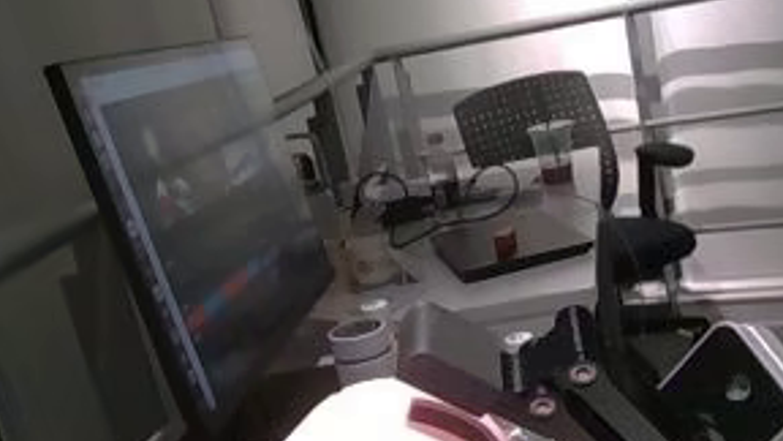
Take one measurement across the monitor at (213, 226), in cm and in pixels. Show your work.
True size: about 36.0 cm
Edges: (145, 52), (268, 363)
Size in the image = sqrt((268 - 145)^2 + (363 - 52)^2) = 334 px
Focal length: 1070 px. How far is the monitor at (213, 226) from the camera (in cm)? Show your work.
Depth = focal length * true size / size in the image = 1070 * 36.0 / 334 = 115.3 cm
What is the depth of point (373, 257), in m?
1.743
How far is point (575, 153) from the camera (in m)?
2.431
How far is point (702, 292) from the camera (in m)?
3.330
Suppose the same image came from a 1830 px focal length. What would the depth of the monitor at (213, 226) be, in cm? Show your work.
Depth = focal length * true size / size in the image = 1830 * 36.0 / 334 = 197.2 cm
